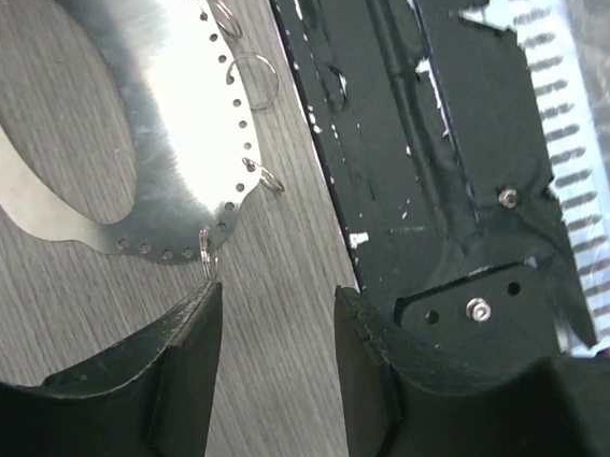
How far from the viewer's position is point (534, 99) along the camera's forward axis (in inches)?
8.51

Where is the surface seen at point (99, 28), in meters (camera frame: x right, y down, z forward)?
(-0.087, -0.085, 0.194)

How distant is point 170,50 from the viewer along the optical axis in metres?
0.198

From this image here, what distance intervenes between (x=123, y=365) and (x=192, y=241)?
0.126 metres

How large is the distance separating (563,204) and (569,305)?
4.7 cm

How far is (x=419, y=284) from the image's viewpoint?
0.218m

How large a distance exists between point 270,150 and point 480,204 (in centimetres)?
9.9

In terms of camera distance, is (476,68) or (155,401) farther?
(476,68)

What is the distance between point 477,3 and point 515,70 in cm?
3.4

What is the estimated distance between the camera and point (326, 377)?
0.216m

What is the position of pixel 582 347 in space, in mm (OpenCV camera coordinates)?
(130, 56, 222)

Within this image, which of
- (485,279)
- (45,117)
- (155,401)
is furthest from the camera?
(485,279)

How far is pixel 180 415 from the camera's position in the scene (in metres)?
0.088

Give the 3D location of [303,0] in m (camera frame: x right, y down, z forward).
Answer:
(-0.001, -0.099, 0.204)

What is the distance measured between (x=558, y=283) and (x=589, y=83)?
9.3cm

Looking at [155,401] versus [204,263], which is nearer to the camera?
[155,401]

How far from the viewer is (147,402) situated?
0.221 feet

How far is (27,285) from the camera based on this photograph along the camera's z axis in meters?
0.197

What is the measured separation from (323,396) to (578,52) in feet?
0.647

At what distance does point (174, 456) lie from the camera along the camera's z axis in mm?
82

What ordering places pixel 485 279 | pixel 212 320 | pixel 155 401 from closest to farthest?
1. pixel 155 401
2. pixel 212 320
3. pixel 485 279

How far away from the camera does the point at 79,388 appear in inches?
2.55
